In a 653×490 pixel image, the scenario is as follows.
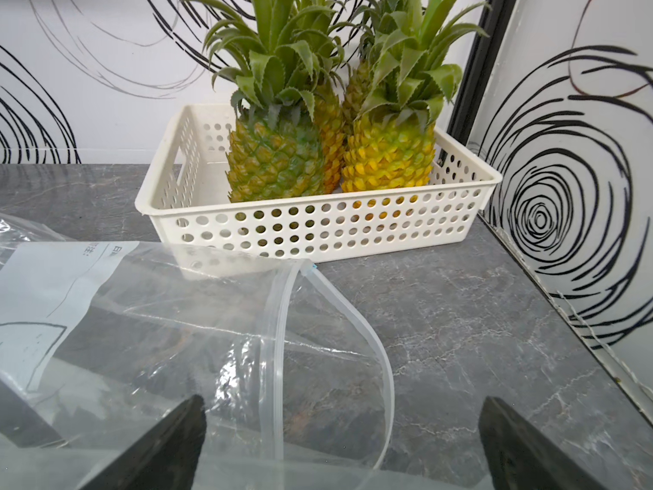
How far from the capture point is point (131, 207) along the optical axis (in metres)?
0.369

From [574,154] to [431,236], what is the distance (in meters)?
0.182

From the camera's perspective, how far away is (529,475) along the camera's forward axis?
0.226ft

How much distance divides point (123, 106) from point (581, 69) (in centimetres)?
59.2

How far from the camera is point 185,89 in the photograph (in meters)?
0.437

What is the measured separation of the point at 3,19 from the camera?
14.74 inches

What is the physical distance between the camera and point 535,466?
0.066 metres

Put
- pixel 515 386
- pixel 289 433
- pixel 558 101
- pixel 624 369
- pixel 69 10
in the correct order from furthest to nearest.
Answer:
pixel 69 10 → pixel 558 101 → pixel 624 369 → pixel 515 386 → pixel 289 433

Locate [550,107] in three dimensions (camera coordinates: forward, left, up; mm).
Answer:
(336, -274, 157)

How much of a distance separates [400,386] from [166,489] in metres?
0.174

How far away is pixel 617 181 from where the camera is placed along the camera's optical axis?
266mm

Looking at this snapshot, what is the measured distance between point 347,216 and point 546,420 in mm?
215

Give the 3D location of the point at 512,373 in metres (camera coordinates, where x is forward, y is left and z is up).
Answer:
(0.224, -0.151, -0.098)

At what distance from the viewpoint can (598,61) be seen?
27.9cm

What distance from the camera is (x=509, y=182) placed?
0.408 metres

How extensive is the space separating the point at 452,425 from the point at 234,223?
220 millimetres

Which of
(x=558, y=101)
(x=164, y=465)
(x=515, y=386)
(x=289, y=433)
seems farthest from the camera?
(x=558, y=101)

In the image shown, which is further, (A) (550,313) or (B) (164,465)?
(A) (550,313)

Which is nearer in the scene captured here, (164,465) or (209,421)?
(164,465)

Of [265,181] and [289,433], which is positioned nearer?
[289,433]

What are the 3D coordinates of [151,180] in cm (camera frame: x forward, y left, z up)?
(25.4, 14.8, 5.1)

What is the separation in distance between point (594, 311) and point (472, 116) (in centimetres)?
32.5

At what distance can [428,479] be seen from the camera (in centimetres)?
17.3
